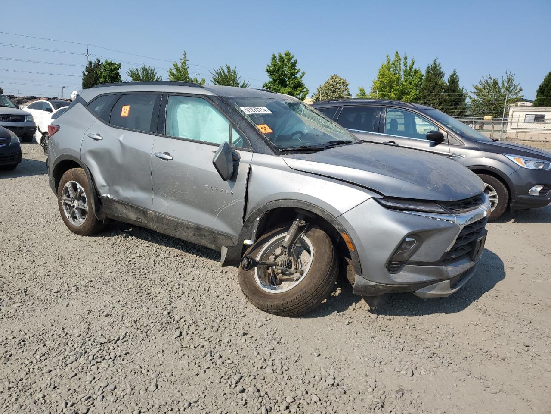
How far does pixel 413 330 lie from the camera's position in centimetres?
331

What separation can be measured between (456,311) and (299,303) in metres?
1.42

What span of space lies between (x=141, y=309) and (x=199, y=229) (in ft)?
2.82

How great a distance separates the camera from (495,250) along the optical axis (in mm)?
5293

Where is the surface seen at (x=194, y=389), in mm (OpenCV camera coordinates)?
(-491, 1104, 2568)

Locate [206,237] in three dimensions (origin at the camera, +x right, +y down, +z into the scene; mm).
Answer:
(-628, 278, 3883)

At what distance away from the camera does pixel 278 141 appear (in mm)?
3689

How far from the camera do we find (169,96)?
4.27 m

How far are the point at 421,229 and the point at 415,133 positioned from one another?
477cm

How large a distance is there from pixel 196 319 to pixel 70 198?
2.73 meters

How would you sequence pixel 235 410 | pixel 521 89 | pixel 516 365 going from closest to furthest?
1. pixel 235 410
2. pixel 516 365
3. pixel 521 89

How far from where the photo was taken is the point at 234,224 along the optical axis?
12.1ft

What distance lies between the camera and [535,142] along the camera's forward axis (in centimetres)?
2750

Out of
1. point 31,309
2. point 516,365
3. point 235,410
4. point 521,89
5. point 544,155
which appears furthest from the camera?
point 521,89

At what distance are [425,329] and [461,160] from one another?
4.33 meters

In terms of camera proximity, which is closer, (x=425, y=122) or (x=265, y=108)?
(x=265, y=108)

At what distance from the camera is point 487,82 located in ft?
172

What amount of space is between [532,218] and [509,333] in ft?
15.1

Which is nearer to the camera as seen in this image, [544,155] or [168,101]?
[168,101]

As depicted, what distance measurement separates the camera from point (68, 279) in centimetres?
402

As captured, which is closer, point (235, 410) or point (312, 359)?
point (235, 410)

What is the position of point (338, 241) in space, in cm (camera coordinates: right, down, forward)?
(51, 28, 346)

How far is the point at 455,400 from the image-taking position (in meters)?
2.54
